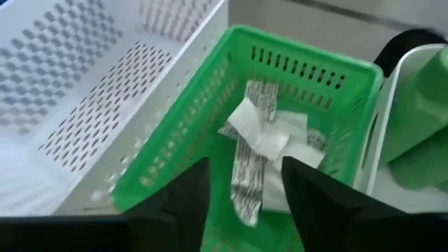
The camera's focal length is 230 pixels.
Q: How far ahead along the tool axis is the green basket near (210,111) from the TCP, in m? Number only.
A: 0.080
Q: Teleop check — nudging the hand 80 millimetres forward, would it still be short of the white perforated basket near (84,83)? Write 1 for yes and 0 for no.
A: 1
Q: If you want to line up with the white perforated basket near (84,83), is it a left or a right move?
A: left
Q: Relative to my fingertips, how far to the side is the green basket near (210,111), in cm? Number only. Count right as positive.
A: -2.5
